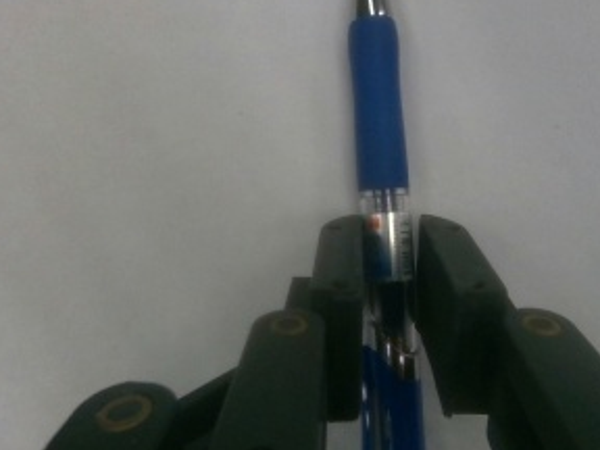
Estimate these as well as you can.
- The flat-lying pen seen at [380, 105] vs pixel [521, 344]: how much deeper into the scene is the first? (Unit: m)
- 0.026 meters
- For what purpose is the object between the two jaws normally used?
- Writing
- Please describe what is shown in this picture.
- The picture shows a dark robotic gripper with its jaws on either side of a blue and clear pen lying on a plain, light-coloured surface.
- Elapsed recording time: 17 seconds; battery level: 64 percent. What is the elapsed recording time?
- The elapsed recording time is 17 seconds.
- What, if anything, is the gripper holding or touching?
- A blue and clear pen
